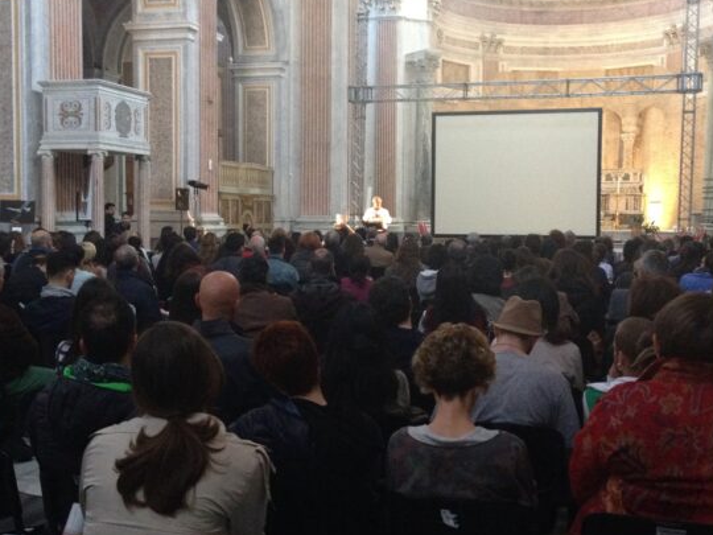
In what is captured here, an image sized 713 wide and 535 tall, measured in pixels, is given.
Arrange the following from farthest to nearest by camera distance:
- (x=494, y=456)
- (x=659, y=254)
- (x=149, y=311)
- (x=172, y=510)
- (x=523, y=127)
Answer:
(x=523, y=127) > (x=659, y=254) > (x=149, y=311) > (x=494, y=456) > (x=172, y=510)

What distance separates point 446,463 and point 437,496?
11 centimetres

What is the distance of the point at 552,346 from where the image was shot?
185 inches

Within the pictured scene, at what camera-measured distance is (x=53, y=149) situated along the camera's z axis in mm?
12207

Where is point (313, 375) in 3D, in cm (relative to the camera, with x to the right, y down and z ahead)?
(-14, 36, 304)

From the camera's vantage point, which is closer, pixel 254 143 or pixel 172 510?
pixel 172 510

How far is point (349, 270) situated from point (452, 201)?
46.7 ft

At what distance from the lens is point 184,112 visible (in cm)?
1672

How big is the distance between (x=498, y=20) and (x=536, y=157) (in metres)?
11.3

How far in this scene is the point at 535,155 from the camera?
20.3 meters

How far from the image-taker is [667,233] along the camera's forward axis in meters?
27.2

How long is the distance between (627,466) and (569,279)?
4032mm

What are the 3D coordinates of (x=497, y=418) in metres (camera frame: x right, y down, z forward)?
(0.56, 0.60, 3.66)

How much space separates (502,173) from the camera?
20.6 m

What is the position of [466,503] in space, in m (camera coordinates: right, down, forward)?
(0.32, 0.68, 2.66)

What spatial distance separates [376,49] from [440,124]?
5.37 meters

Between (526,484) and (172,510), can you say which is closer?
(172,510)

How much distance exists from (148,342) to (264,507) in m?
0.52

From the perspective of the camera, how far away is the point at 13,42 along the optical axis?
1224cm

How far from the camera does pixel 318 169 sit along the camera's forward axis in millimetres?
20820

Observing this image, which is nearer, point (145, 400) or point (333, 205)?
point (145, 400)

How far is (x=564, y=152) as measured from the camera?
20191 millimetres

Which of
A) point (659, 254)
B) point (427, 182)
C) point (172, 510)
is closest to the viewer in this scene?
point (172, 510)
